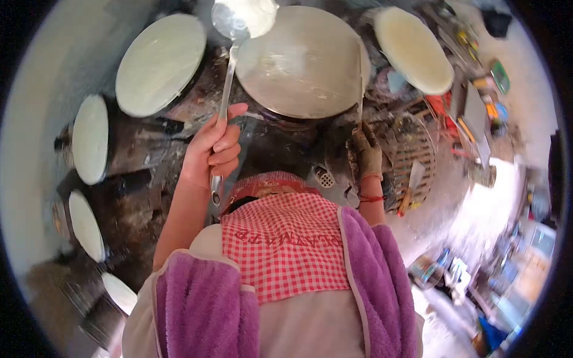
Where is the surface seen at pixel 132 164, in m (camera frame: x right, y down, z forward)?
(-0.726, -0.064, 0.651)

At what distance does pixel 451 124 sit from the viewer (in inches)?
36.89

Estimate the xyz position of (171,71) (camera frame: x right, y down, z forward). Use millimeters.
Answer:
(-329, -312, 391)

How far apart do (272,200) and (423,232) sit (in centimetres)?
199.4

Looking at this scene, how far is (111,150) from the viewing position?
496 mm

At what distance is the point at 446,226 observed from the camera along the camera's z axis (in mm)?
1611

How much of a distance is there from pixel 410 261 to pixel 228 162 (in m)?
2.293

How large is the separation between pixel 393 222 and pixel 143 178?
196.1 centimetres

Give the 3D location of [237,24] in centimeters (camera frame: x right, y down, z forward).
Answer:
(-7.9, -25.8, 22.2)

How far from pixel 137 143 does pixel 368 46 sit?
1.107m

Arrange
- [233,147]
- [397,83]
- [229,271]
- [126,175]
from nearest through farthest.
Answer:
[229,271] < [233,147] < [397,83] < [126,175]

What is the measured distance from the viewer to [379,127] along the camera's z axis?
54.4 cm

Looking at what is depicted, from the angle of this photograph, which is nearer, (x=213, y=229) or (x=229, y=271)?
(x=229, y=271)

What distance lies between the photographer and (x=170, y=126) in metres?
0.821

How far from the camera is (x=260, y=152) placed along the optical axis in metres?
1.236

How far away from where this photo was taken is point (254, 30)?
218 mm

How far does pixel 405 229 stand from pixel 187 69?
77.94 inches

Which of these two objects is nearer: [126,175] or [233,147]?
[233,147]

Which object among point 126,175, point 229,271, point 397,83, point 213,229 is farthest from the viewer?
point 126,175

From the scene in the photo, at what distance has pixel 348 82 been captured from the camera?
1.412 ft

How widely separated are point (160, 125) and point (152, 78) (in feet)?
1.473

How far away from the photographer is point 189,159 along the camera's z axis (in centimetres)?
24.7
